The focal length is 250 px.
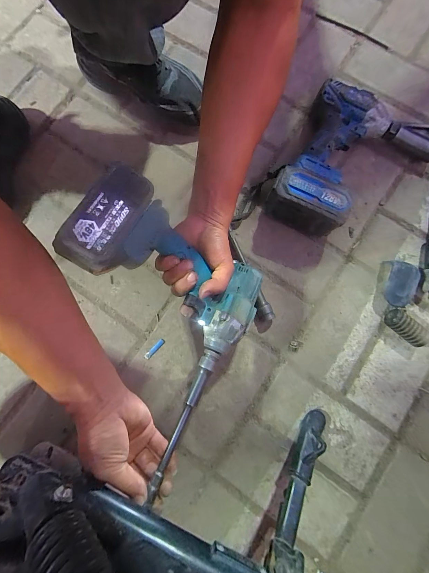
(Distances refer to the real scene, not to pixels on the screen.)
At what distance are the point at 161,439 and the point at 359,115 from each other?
1.823 feet

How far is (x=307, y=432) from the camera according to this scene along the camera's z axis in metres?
0.37

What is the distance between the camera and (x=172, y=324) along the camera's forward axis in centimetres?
41.1

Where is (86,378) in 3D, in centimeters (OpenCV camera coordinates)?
(-13.1, 9.4, 26.3)

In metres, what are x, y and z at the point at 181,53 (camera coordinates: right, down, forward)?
(-0.066, -0.473, 0.488)

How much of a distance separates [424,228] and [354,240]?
0.398 feet

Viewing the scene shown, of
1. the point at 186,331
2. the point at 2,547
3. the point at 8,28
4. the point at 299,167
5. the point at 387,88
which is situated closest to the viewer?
the point at 2,547

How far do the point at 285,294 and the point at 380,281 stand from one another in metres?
0.15

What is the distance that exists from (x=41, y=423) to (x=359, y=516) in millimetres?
489

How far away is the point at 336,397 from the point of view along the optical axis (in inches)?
15.29

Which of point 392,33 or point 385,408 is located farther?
point 392,33

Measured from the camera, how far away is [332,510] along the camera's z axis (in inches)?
14.42

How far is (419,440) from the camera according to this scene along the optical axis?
0.37 m

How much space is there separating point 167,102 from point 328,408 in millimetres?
557

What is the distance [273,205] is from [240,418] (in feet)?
1.07

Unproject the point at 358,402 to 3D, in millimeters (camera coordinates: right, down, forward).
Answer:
(221, 176, 387)

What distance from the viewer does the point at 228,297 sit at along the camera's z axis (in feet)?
1.06

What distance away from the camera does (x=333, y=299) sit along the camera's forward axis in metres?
0.41

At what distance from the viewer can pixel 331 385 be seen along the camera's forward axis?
0.39 meters

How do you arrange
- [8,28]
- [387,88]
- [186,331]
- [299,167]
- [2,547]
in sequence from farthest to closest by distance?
[8,28] > [387,88] > [186,331] > [299,167] > [2,547]

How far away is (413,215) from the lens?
1.403ft

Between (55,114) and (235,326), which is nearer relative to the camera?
(235,326)

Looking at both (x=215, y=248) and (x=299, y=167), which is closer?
(x=215, y=248)
